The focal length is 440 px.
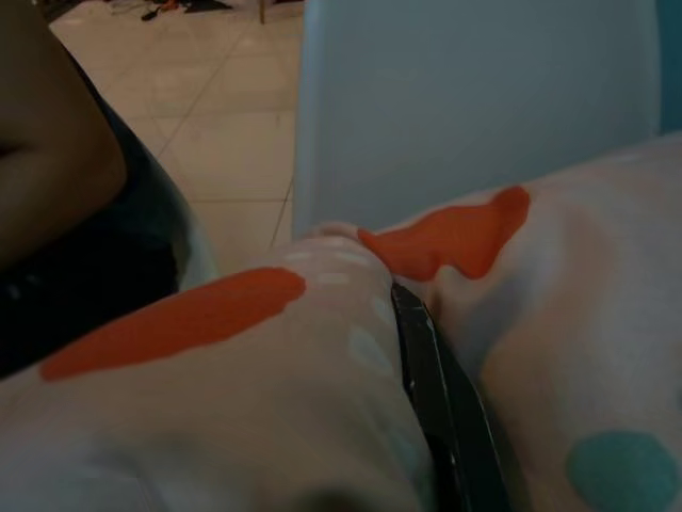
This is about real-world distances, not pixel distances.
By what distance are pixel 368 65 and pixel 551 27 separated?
0.491 feet

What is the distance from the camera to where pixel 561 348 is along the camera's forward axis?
7.2 cm

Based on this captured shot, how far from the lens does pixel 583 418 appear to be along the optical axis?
2.52 inches

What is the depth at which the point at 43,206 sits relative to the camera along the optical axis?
369mm

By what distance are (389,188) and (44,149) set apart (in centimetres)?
29.5

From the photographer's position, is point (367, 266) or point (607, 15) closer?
point (367, 266)

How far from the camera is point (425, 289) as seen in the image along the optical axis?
0.347 feet

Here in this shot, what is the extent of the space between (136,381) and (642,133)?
466 mm

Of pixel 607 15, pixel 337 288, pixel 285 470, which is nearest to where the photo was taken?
pixel 285 470

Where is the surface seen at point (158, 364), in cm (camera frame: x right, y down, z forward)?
(-2.7, 1.6, 6.3)

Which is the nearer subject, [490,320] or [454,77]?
[490,320]

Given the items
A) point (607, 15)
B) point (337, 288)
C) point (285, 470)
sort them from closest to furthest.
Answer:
1. point (285, 470)
2. point (337, 288)
3. point (607, 15)

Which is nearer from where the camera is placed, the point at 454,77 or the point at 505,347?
the point at 505,347

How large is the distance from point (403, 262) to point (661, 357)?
0.191 ft

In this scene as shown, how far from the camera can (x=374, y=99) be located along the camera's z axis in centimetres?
36.5

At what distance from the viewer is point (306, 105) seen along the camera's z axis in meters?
0.357

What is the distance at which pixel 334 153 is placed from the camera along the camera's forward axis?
14.84 inches

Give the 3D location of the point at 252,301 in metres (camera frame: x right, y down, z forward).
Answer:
(-0.015, 0.007, 0.071)

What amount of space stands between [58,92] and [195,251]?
28.9 cm

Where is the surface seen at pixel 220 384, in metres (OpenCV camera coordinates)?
(-0.017, 0.018, 0.061)

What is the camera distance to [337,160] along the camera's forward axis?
0.380 meters

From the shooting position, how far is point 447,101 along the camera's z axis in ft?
1.225

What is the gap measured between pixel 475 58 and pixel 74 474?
15.21 inches
